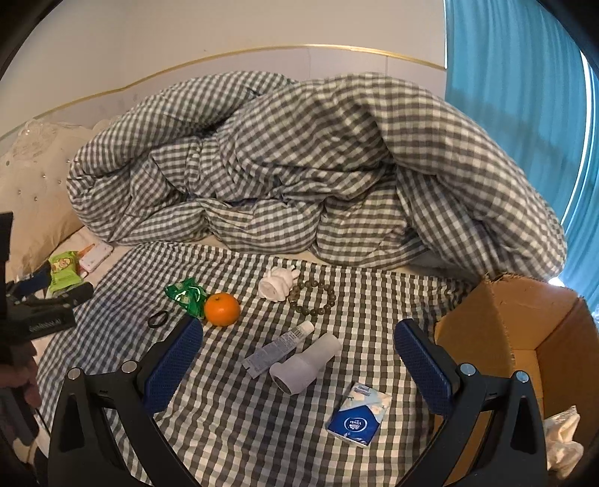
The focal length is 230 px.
- When the tube is moved to the green wrapper, does it go right or left in the photo?
= left
- To end up at the white figurine, does the blue tissue pack have to move farther from the camera or closer to it?
= farther
- Going by the photo, to move the white figurine to where the green wrapper is, would you go right or left?
= left
